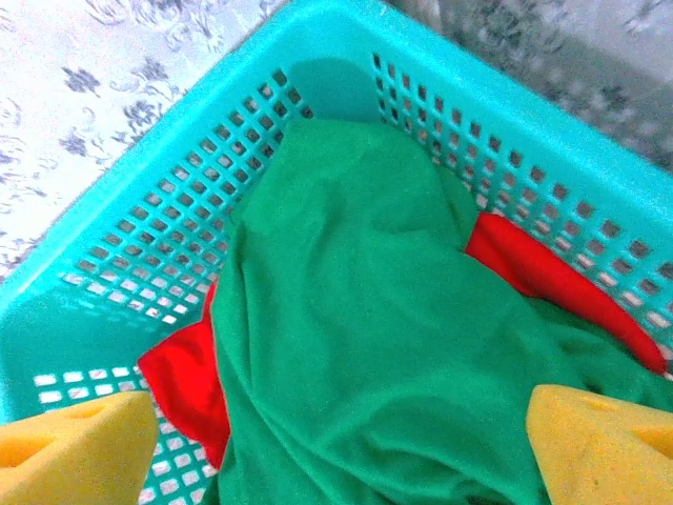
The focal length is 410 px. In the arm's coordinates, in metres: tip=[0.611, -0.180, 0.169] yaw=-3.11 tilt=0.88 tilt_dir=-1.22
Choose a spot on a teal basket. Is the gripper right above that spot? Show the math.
Teal basket: at (137, 242)
Where the gripper would land: (406, 410)
Gap right in the image ≈ -0.143 m
Gap up in the image ≈ 0.091 m
Image right, in the arm's axes = (cos(yaw), sin(yaw)) = (cos(-3.11), sin(-3.11)) = (-1.000, -0.032)
Image up, in the arm's axes = (-sin(yaw), cos(yaw)) = (0.032, -1.000)
Move = gap right × image right + gap up × image up = -0.143 × (-1.000, -0.032) + 0.091 × (0.032, -1.000) = (0.146, -0.086) m
Target = tip + move = (0.611, -0.180) + (0.146, -0.086) = (0.757, -0.266) m
Length of the move = √(0.146² + (-0.086)²) = 0.169 m
Lined up (within 0.02 m)? 0.169 ≥ 0.02, so no
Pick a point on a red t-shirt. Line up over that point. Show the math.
Red t-shirt: at (179, 384)
Where the gripper would land: (406, 410)
Gap right in the image ≈ -0.144 m
Gap up in the image ≈ 0.018 m
Image right, in the arm's axes = (cos(yaw), sin(yaw)) = (cos(-3.11), sin(-3.11)) = (-1.000, -0.032)
Image up, in the arm's axes = (-sin(yaw), cos(yaw)) = (0.032, -1.000)
Move = gap right × image right + gap up × image up = -0.144 × (-1.000, -0.032) + 0.018 × (0.032, -1.000) = (0.145, -0.013) m
Target = tip + move = (0.611, -0.180) + (0.145, -0.013) = (0.756, -0.193) m
Length of the move = √(0.145² + (-0.013)²) = 0.146 m
Lined up already (within 0.02 m)? 0.146 ≥ 0.02, so no
